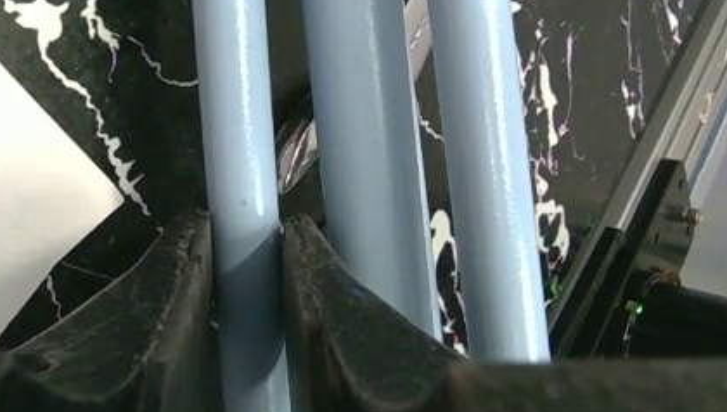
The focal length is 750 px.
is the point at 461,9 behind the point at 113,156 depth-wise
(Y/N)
N

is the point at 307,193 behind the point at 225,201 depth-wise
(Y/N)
Y

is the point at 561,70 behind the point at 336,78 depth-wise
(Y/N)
Y

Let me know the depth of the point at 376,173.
135 millimetres

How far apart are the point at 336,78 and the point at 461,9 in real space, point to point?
24 millimetres

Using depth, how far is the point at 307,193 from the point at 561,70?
158 millimetres

